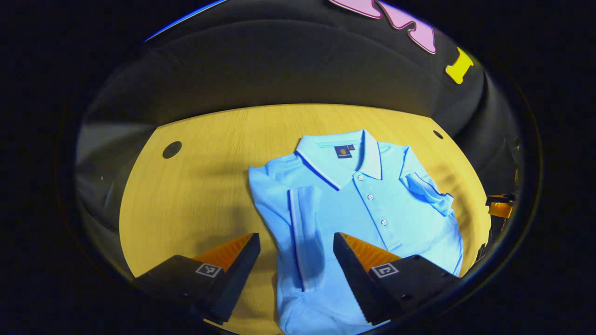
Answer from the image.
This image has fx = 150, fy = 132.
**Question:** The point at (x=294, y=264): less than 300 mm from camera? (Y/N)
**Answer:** Y

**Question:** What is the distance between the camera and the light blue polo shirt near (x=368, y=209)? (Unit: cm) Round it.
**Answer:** 19

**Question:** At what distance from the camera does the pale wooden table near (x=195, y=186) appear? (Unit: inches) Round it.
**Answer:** 8

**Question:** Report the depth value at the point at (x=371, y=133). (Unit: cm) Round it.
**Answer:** 32

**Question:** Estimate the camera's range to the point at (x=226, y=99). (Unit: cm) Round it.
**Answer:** 28

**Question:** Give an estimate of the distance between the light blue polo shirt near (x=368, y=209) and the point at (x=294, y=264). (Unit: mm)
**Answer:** 127

